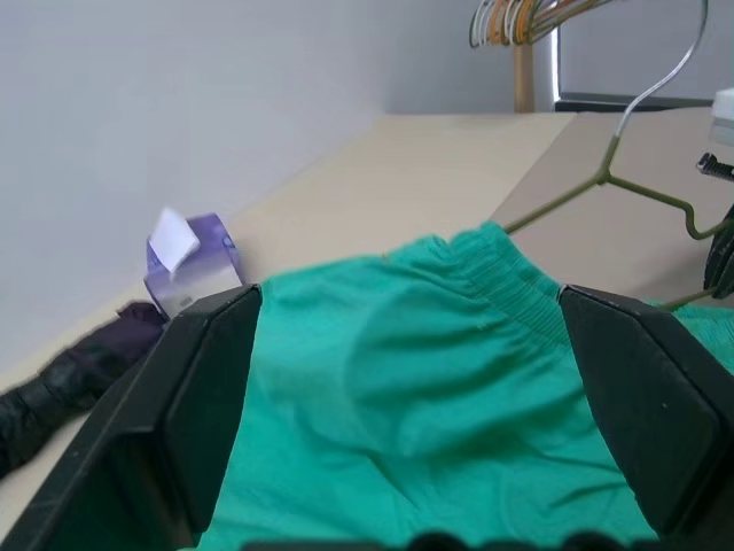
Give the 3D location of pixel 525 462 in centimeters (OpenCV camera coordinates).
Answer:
(9.1, 10.5, 25.4)

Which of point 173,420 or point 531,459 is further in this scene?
point 531,459

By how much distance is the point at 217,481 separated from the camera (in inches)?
2.96

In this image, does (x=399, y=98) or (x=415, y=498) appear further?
(x=399, y=98)

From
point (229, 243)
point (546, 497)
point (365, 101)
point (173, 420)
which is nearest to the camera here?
point (173, 420)

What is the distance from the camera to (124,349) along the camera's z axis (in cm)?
41.1

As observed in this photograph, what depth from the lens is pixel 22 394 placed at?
1.224 feet

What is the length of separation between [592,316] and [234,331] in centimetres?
7.1

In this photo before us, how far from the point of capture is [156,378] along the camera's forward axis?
64 mm

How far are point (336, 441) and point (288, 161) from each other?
56.3 cm

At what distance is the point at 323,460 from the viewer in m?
0.276

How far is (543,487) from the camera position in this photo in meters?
0.242

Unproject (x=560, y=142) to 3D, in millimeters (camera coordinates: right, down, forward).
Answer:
(278, -192, 636)

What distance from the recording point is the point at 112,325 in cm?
42.1

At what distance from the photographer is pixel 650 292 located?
0.348 meters

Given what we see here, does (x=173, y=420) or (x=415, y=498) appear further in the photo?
(x=415, y=498)

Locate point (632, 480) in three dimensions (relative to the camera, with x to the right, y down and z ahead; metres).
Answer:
(0.047, 0.035, 0.077)

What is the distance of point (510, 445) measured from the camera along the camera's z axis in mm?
258

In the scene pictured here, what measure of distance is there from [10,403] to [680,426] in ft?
1.509

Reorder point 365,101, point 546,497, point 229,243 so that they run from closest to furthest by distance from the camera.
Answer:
point 546,497
point 229,243
point 365,101

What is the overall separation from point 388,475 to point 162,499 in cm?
22.1

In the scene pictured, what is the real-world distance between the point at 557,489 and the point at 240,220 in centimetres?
56.2

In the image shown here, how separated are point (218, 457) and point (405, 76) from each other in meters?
0.954
